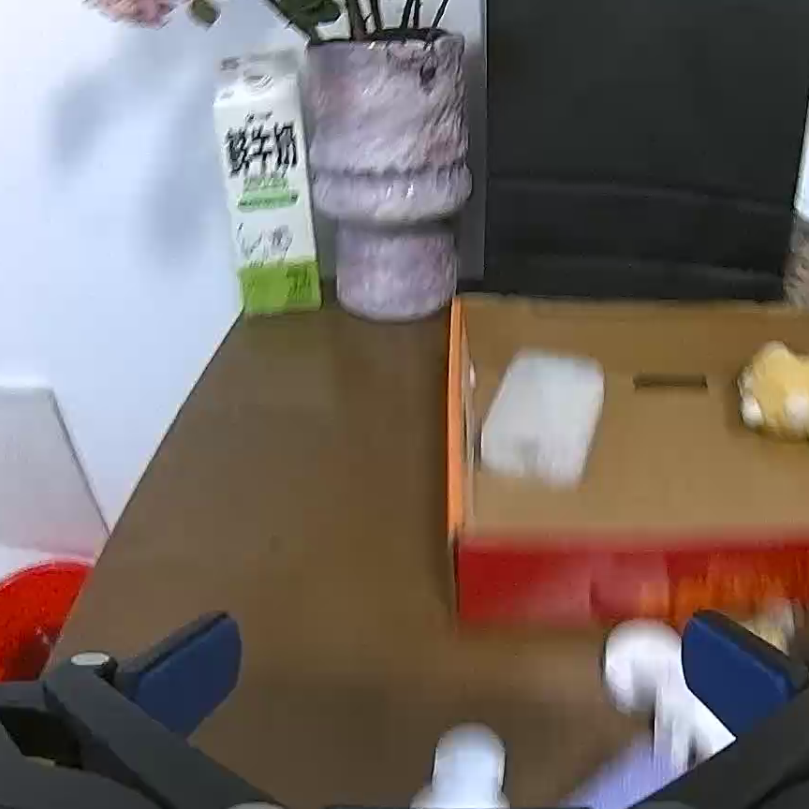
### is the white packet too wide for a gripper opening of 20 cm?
no

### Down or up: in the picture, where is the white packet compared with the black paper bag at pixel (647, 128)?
down

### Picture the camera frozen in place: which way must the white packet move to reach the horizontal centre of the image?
left

